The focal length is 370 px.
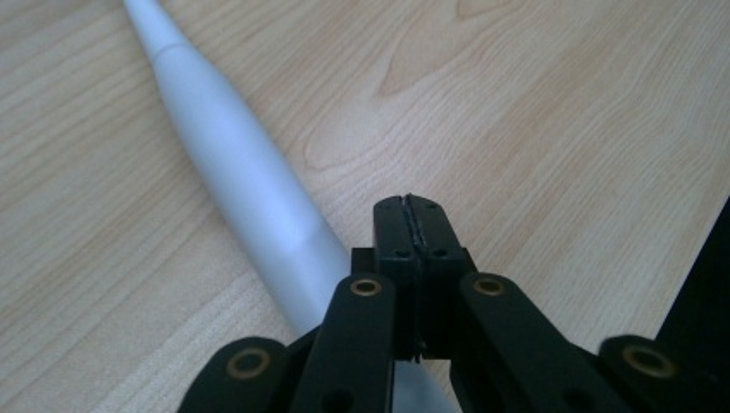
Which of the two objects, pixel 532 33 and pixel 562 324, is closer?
pixel 562 324

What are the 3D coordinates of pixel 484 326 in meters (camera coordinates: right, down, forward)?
(0.020, 0.020, 0.061)

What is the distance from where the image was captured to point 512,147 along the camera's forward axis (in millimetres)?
142

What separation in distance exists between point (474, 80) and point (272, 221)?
10.0cm

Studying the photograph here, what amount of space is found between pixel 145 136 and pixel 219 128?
3.2 cm

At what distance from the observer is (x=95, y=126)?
12.7 cm

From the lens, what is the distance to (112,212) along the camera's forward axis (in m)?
0.118

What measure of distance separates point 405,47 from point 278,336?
0.120 meters

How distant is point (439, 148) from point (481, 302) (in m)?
0.082

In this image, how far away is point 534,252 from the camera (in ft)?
0.423

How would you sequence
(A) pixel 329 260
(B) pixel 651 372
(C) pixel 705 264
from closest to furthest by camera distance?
(B) pixel 651 372, (A) pixel 329 260, (C) pixel 705 264

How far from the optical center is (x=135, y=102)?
13.2cm

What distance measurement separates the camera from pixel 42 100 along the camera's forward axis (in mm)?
128

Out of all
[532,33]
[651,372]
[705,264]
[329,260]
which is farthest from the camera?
[532,33]

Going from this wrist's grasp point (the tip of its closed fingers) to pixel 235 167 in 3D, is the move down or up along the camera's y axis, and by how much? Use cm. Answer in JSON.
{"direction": "up", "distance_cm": 1.8}

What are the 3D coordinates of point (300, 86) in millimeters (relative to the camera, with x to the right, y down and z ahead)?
(-24, -45, 141)

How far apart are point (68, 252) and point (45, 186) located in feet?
0.079

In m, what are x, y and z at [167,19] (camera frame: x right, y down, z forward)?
(-0.073, -0.070, 0.138)

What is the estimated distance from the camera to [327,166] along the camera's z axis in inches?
5.17

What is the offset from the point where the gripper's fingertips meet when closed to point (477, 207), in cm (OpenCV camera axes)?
(3.0, -0.6, 2.0)

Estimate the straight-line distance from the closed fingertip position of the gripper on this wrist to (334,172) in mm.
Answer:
33

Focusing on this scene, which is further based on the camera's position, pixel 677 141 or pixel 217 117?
pixel 677 141

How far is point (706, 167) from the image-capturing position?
0.490ft

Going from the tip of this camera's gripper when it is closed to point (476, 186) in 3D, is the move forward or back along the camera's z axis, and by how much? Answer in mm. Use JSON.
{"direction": "forward", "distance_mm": 23}

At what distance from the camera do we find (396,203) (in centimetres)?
9.9

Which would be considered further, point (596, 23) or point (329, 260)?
point (596, 23)

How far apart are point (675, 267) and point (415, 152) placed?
10.2 centimetres
